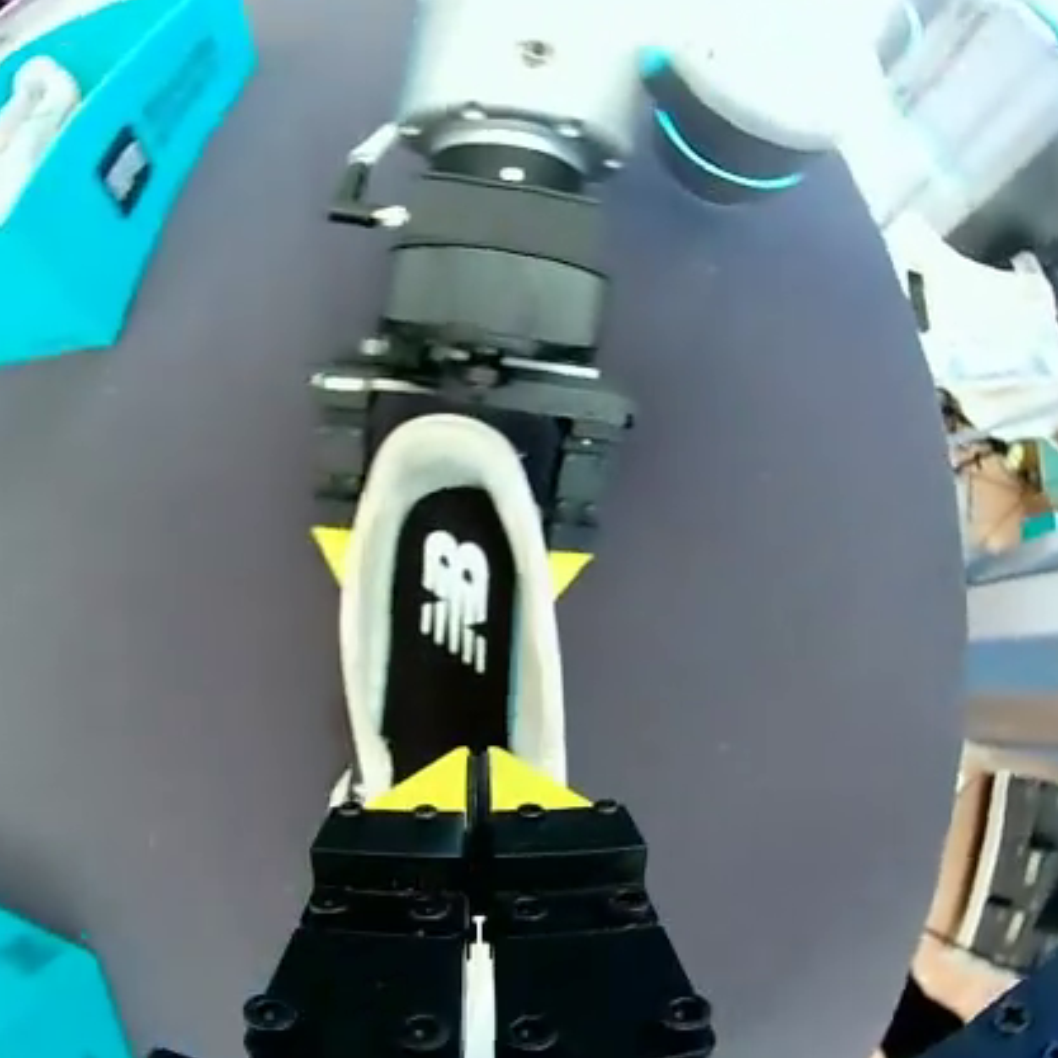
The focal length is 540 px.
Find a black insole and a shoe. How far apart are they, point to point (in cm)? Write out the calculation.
Black insole: pixel (455, 569), depth ≈ 23.8 cm
Shoe: pixel (450, 640), depth ≈ 23.2 cm
Gap across the image ≈ 3.1 cm
Depth gap = 23.8 - 23.2 = 0.6 cm
Total distance = √(gap across the image² + depth gap²) = √(3.1² + 0.6²) = 3.2 cm
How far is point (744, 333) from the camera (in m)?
0.316
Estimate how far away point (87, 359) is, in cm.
27.9
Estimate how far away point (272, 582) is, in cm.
26.6
